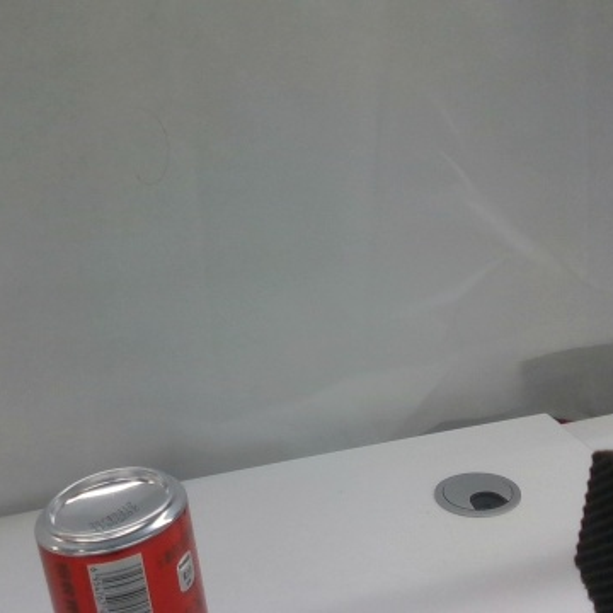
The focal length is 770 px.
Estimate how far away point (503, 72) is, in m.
0.616
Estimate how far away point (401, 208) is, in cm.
62.5
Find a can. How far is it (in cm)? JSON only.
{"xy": [113, 525], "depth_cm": 27.2}
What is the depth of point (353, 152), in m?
0.604
